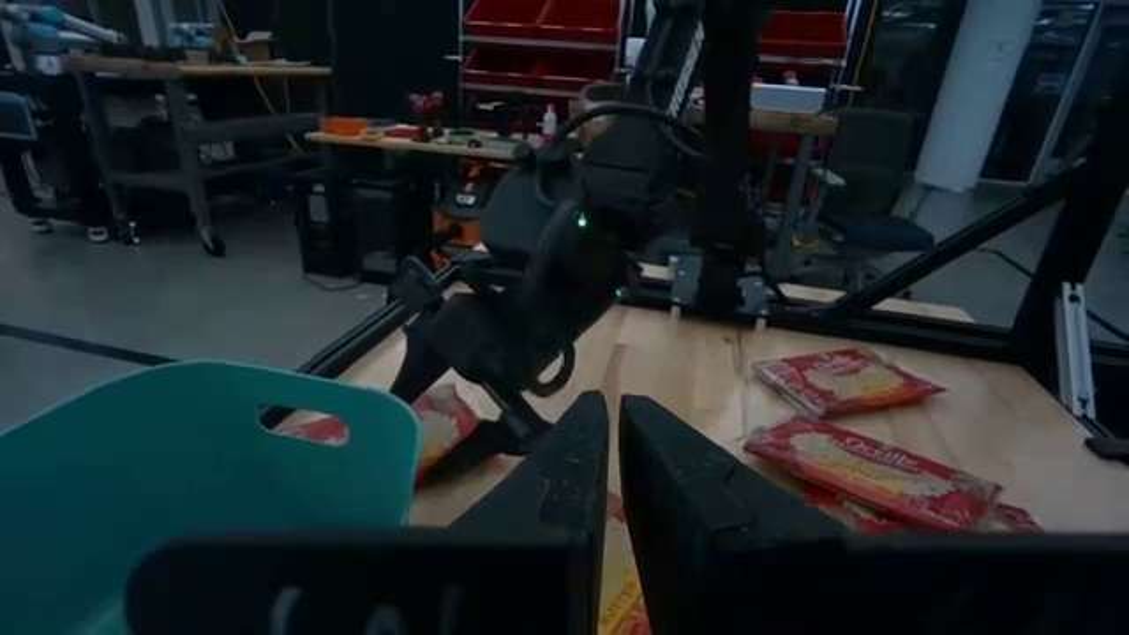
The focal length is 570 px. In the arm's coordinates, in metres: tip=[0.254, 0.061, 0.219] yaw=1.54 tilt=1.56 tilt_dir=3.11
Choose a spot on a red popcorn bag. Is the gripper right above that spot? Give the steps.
Red popcorn bag: pixel (930, 494)
Where the gripper would land: below the image
Gap right in the image ≈ 0.269 m
Gap up in the image ≈ 0.248 m
Image right, in the arm's axes = (cos(yaw), sin(yaw)) = (cos(1.54), sin(1.54)) = (0.031, 1.000)
Image up, in the arm's axes = (-sin(yaw), cos(yaw)) = (-1.000, 0.031)
Move = gap right × image right + gap up × image up = 0.269 × (0.031, 1.000) + 0.248 × (-1.000, 0.031) = (-0.240, 0.277) m
Goal = tip + move = (0.254, 0.061) + (-0.240, 0.277) = (0.014, 0.338) m
Length of the move = √((-0.240)² + 0.277²) = 0.367 m
Lined up (within 0.02 m)? 0.367 ≥ 0.02, so no
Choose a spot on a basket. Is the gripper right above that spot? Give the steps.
Basket: pixel (143, 466)
Where the gripper would land: below the image
Gap right in the image ≈ -0.243 m
Gap up in the image ≈ 0.176 m
Image right, in the arm's axes = (cos(yaw), sin(yaw)) = (cos(1.54), sin(1.54)) = (0.031, 1.000)
Image up, in the arm's axes = (-sin(yaw), cos(yaw)) = (-1.000, 0.031)
Move = gap right × image right + gap up × image up = -0.243 × (0.031, 1.000) + 0.176 × (-1.000, 0.031) = (-0.184, -0.238) m
Goal = tip + move = (0.254, 0.061) + (-0.184, -0.238) = (0.070, -0.177) m
Length of the move = √((-0.184)² + (-0.238)²) = 0.301 m
Lined up (within 0.02 m)? 0.301 ≥ 0.02, so no
